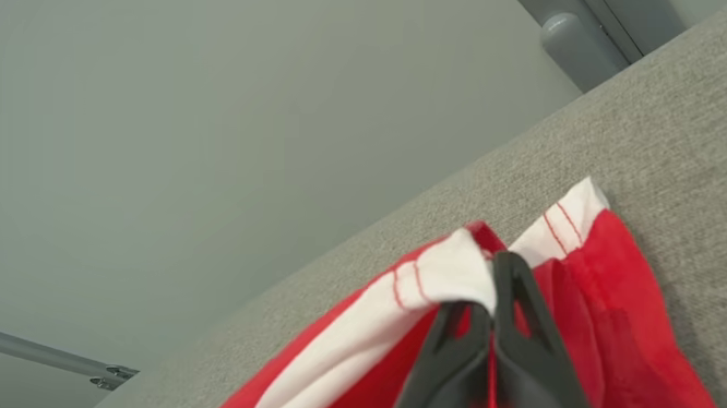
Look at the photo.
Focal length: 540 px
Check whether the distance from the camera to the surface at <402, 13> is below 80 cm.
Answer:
Yes
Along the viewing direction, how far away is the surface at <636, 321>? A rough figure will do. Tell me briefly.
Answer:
10 cm, roughly.
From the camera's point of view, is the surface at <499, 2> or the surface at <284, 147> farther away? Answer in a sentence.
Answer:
The surface at <284, 147> is further.
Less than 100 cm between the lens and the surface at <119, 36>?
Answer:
Yes
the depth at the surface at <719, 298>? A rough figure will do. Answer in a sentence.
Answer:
I'd estimate 9 cm.
